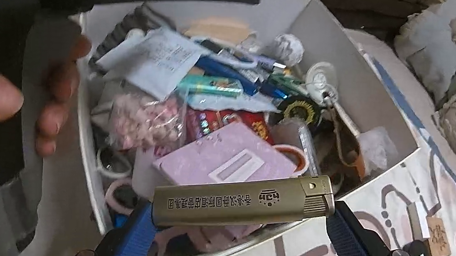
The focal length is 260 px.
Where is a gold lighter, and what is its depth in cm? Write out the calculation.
Pixel: (285, 199)
Opposite edges: (241, 182), (244, 223)
Apparent size = √((244 - 241)² + (223 - 182)²) = 41 px
Real size ≈ 1.8 cm
Distance = focal length · real size / apparent size = 260 · 1.8 / 41 = 11.4 cm
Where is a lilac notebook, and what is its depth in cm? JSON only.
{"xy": [232, 154], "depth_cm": 17.7}
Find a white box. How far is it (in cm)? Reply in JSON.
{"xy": [283, 10], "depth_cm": 33.6}
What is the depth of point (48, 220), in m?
0.170
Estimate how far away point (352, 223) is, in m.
0.091
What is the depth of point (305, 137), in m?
0.223
